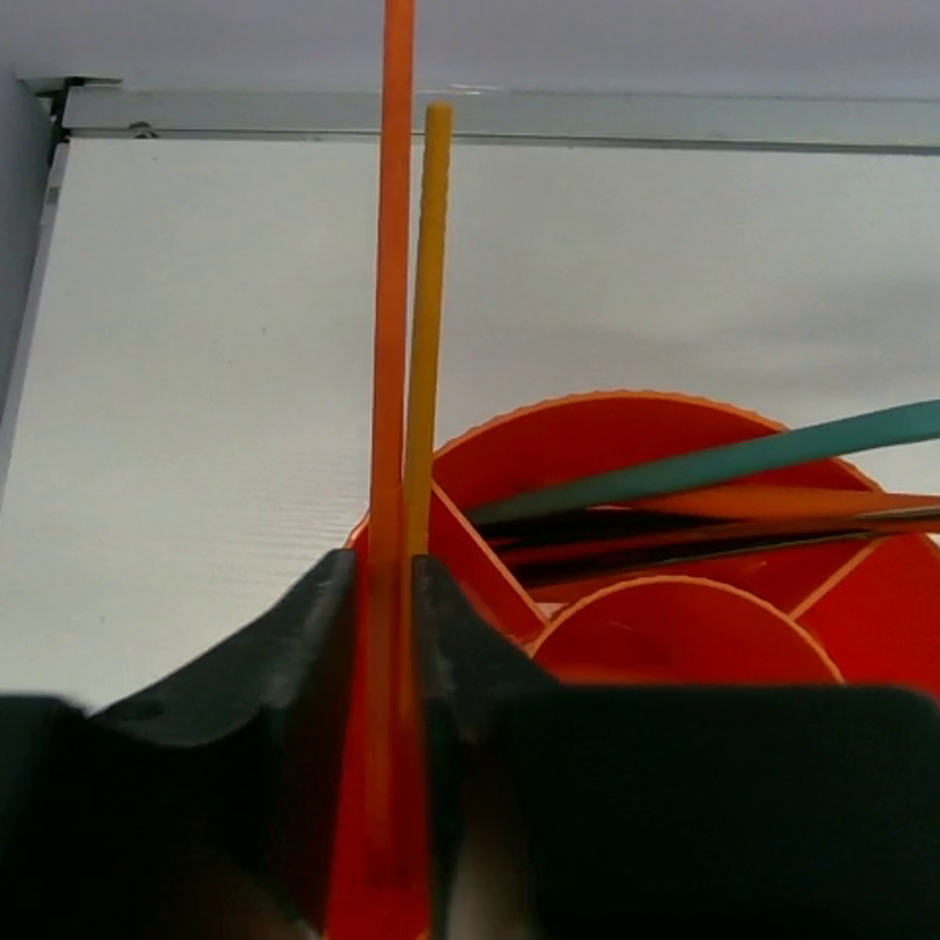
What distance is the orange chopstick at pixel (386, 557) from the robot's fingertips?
I'd put it at 9 mm.
